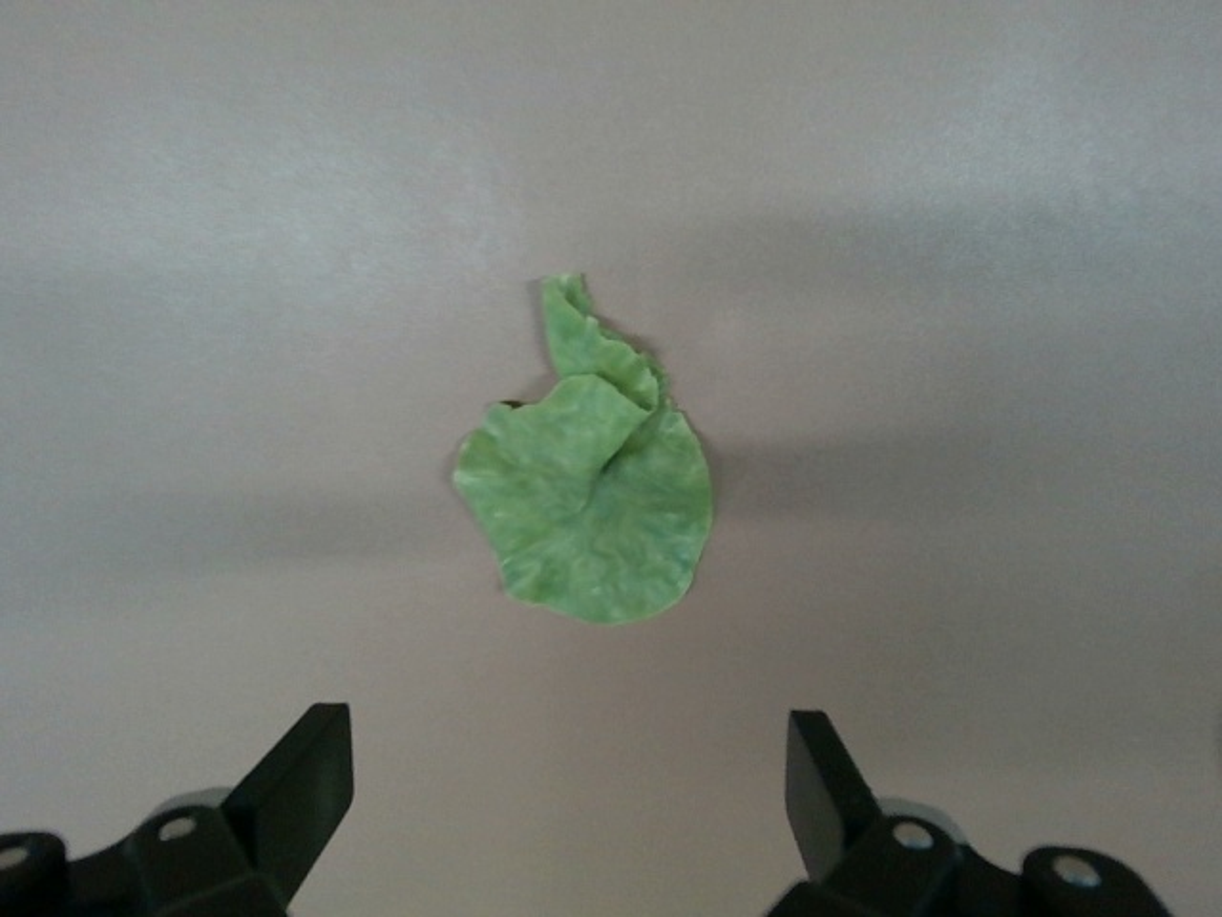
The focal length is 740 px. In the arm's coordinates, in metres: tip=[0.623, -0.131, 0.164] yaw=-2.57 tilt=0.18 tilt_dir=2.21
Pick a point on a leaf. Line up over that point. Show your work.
Leaf: pixel (587, 488)
Where the gripper would land: (587, 513)
Offset right in the picture ≈ 0.000 m
Offset up in the picture ≈ 0.013 m
Picture right, in the arm's axes = (cos(yaw), sin(yaw)) = (cos(-2.57), sin(-2.57)) = (-0.841, -0.541)
Picture up, in the arm's axes = (-sin(yaw), cos(yaw)) = (0.541, -0.841)
Move = offset right × picture right + offset up × picture up = 0.000 × (-0.841, -0.541) + 0.013 × (0.541, -0.841) = (0.007, -0.011) m
New position = tip + move = (0.623, -0.131) + (0.007, -0.011) = (0.630, -0.142) m
Length of the move = √(0.007² + (-0.011)²) = 0.013 m
Lined up already (within 0.02 m)? 0.013 < 0.02, so yes
